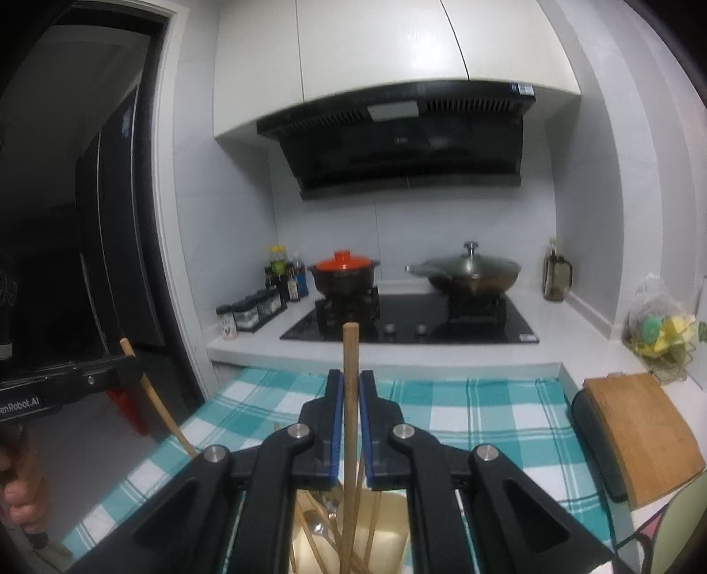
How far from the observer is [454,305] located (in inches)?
31.18

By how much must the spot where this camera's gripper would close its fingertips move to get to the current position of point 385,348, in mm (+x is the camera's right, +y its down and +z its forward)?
(91, 75, 562)

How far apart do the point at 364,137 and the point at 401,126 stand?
5.27 inches

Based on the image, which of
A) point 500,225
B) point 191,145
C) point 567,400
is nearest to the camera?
point 567,400

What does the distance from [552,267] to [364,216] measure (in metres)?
0.797

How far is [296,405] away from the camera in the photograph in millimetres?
584

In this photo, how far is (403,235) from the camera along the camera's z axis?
1.079 metres

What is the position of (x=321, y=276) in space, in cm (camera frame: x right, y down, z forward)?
(-9.0, -9.3, 87.6)

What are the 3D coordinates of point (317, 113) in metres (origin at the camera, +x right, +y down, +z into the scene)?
(-0.098, -0.582, 0.668)

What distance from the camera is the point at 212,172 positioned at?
31.50 inches

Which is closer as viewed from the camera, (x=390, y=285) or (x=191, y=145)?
(x=191, y=145)

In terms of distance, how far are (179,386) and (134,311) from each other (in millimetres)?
353

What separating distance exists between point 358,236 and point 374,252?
97mm

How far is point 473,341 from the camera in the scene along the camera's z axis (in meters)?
0.651

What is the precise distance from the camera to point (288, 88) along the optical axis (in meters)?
0.641

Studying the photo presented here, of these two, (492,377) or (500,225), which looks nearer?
(492,377)

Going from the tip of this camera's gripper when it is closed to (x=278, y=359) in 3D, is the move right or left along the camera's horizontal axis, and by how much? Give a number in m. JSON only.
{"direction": "left", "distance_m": 0.196}

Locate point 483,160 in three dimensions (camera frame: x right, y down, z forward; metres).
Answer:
(0.469, -0.508, 0.766)

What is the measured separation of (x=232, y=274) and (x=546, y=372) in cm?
104.0

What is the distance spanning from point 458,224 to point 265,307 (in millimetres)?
819

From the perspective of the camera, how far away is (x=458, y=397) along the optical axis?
53.8cm

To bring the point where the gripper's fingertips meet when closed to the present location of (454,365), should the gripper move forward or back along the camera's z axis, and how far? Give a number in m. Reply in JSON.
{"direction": "forward", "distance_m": 0.442}

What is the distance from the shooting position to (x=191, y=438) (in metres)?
0.474

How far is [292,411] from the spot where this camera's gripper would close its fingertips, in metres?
0.497

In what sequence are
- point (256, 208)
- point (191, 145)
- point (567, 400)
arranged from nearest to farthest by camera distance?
point (567, 400), point (191, 145), point (256, 208)

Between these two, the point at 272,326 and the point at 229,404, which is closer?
the point at 229,404

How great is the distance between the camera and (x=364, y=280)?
87.6 cm
